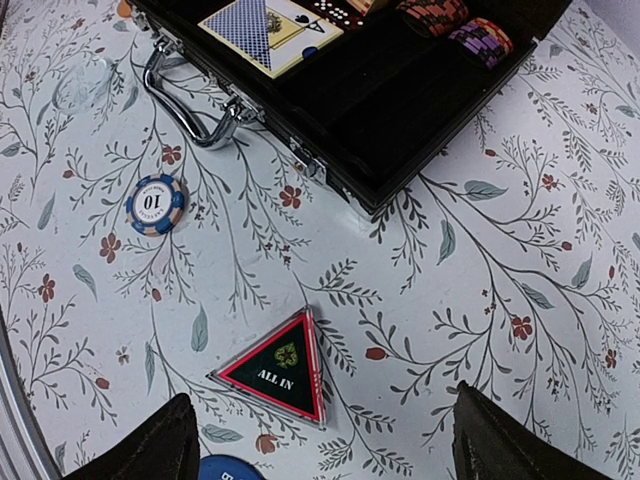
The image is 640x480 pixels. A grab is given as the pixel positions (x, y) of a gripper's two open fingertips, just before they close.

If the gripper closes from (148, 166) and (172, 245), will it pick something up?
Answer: Yes

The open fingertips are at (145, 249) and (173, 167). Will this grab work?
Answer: Yes

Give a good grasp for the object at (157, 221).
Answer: [[127, 245], [186, 167]]

